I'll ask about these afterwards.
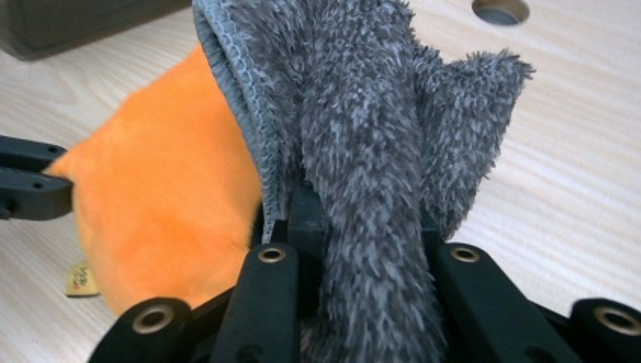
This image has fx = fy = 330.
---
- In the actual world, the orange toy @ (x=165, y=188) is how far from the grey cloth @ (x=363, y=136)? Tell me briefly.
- Close to 3.5 inches.
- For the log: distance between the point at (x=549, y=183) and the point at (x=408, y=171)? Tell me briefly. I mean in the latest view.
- About 7.5 inches.
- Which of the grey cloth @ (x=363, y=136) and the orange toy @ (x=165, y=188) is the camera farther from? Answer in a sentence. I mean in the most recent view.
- The orange toy is deeper.
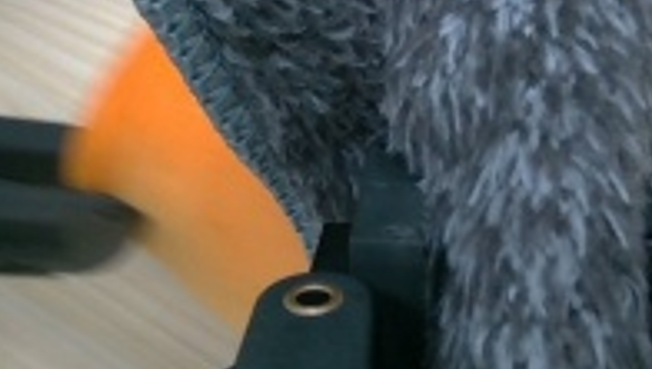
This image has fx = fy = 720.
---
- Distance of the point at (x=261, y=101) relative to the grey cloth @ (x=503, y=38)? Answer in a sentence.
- They're about 1.4 inches apart.
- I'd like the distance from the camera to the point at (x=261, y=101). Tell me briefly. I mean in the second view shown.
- 3.8 inches.
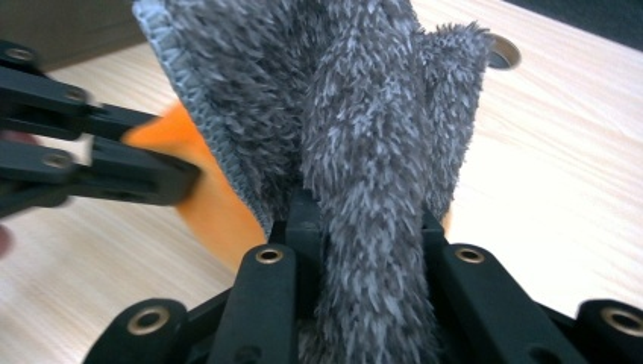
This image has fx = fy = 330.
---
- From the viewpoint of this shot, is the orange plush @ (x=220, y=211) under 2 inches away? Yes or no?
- no
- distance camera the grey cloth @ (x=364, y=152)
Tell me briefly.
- 3.0 inches, roughly.
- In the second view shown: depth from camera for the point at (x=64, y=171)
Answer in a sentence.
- The camera is 6.8 inches from the point at (x=64, y=171).
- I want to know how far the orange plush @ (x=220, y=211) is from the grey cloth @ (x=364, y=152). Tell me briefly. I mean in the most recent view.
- roughly 2.5 inches
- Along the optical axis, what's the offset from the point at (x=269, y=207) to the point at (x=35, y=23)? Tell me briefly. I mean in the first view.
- 6.9 inches farther.
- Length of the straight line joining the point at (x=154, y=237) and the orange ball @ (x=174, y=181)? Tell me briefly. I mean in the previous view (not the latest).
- approx 0.9 inches
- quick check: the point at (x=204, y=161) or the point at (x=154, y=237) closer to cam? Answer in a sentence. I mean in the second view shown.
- The point at (x=204, y=161) is in front.
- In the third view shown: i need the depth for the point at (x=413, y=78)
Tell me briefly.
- Somewhere near 3.2 inches.
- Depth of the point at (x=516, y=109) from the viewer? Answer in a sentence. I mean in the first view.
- Its depth is about 9.6 inches.
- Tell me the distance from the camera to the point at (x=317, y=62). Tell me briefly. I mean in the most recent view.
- Approximately 3.6 inches.
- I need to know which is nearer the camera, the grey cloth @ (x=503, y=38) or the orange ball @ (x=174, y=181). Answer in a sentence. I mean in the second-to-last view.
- The grey cloth sits closer.
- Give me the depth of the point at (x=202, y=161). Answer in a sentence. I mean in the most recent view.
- It's about 4.1 inches away.
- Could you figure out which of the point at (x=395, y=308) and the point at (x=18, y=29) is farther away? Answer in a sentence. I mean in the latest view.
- I think the point at (x=18, y=29).
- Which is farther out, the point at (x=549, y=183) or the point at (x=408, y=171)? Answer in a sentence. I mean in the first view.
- My answer is the point at (x=549, y=183).
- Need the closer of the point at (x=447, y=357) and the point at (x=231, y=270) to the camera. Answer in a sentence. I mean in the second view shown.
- The closer one is the point at (x=447, y=357).
